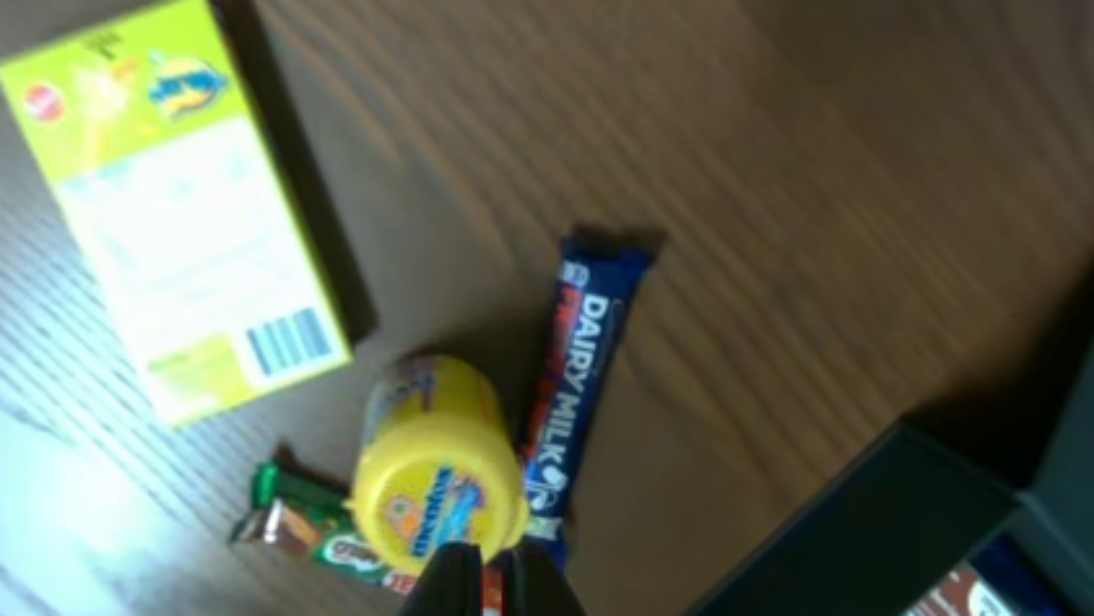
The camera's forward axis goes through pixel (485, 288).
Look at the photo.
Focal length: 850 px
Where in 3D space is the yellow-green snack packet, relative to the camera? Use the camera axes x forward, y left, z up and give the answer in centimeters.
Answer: (30.3, 13.0, 7.0)
